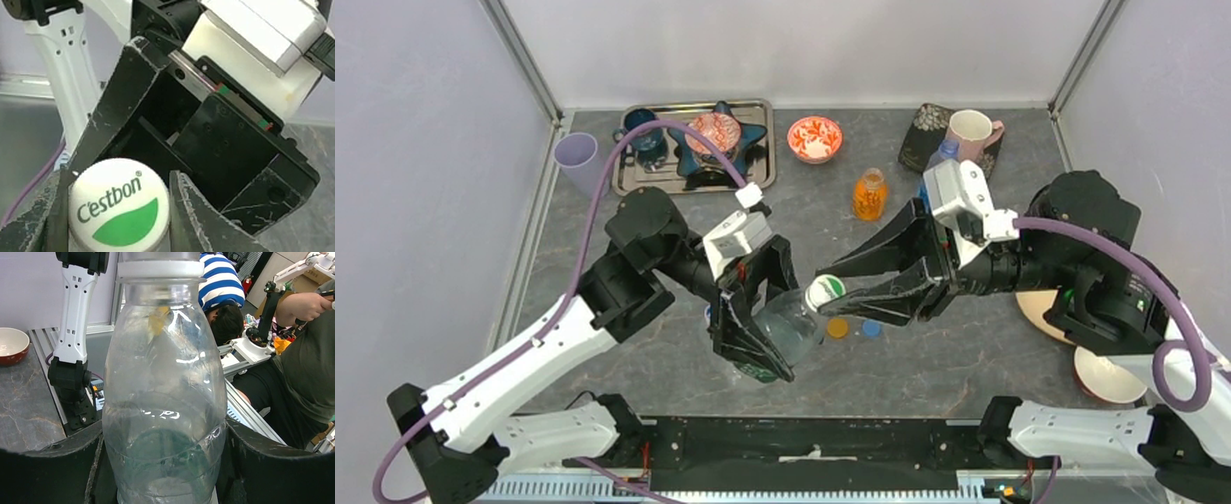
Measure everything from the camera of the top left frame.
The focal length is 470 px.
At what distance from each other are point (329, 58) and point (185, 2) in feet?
0.61

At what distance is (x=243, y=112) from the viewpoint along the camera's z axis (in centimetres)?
21.0

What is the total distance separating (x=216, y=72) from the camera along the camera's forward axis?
0.717 feet

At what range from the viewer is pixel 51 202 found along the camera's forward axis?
4.49 inches

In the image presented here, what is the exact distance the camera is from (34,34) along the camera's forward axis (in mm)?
519

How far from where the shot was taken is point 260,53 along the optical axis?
171 mm

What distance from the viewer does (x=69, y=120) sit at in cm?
57.0

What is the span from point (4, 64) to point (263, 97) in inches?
30.56

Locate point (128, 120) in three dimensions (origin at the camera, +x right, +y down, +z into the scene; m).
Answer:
(-0.019, -0.003, 0.226)

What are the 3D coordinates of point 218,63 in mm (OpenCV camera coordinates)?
(23, -29, 221)

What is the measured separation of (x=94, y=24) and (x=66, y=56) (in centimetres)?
33.2

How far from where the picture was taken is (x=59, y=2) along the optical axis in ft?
1.70

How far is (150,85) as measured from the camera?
8.36 inches

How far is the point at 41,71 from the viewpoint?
0.91 metres

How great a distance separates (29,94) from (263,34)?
0.79 metres

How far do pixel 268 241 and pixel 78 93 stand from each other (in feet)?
1.21

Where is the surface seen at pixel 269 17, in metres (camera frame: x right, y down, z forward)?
(0.036, -0.038, 0.168)
